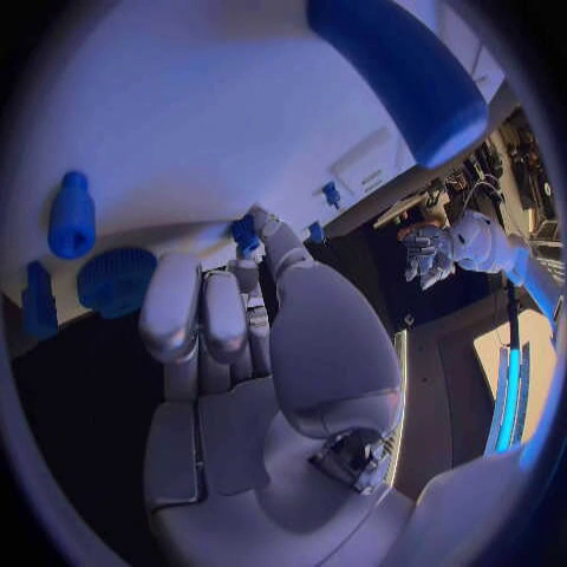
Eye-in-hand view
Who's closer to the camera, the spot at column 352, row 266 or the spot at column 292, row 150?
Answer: spot at column 292, row 150
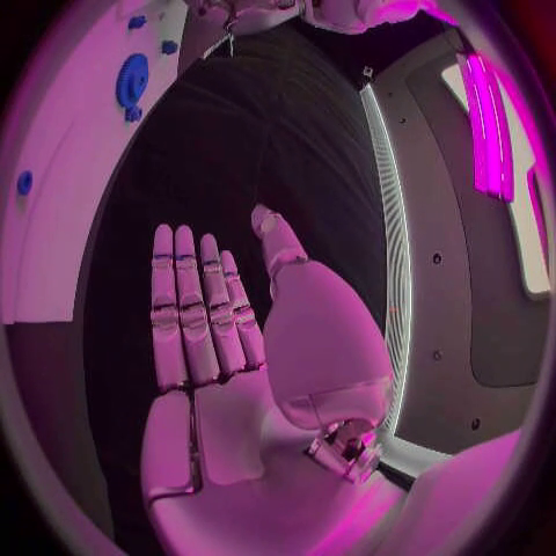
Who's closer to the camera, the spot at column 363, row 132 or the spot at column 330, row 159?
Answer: spot at column 330, row 159
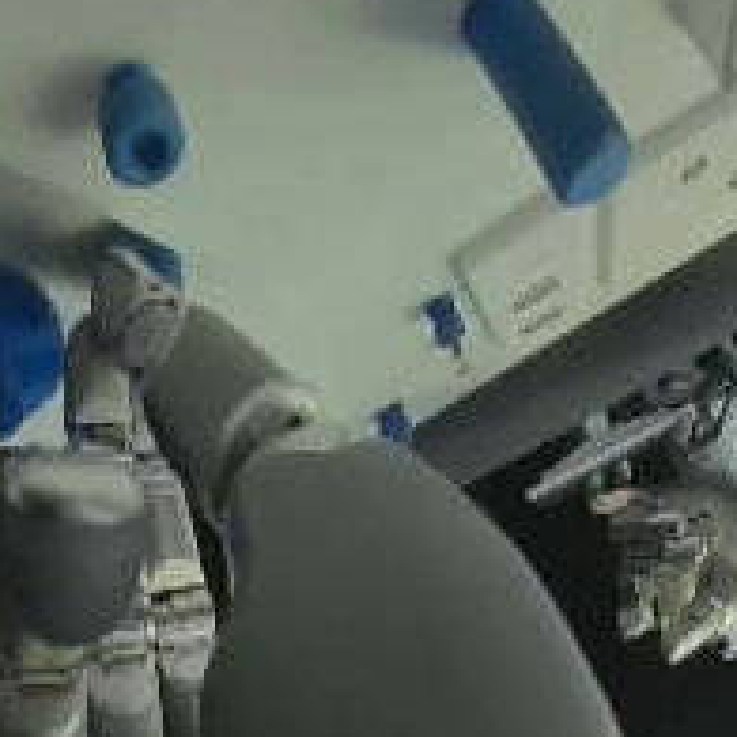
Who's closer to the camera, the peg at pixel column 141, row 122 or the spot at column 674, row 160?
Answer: peg at pixel column 141, row 122
